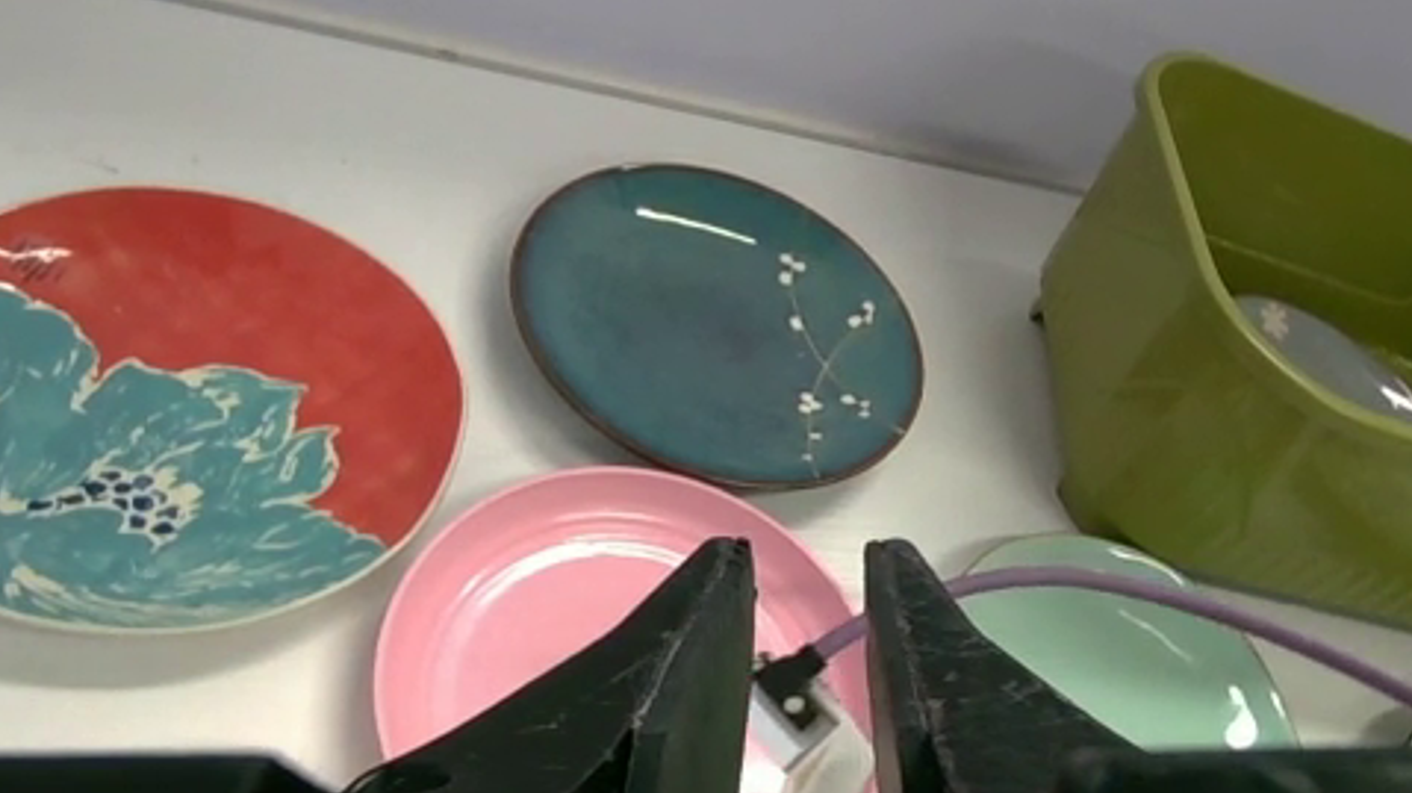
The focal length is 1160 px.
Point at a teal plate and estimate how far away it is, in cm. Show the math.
Pixel: (714, 325)
Endpoints: (522, 230), (909, 424)
Size in the image = √((909 - 522)² + (424 - 230)²) = 433 px
Real size ≈ 21.1 cm
Depth = focal length × real size / size in the image = 1160 × 21.1 / 433 = 56.5 cm
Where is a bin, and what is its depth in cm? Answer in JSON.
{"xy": [1283, 449], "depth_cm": 51.2}
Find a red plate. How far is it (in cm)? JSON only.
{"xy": [137, 402], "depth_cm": 44.0}
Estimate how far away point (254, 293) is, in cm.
48.6
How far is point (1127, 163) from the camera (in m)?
0.601
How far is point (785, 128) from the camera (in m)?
0.742
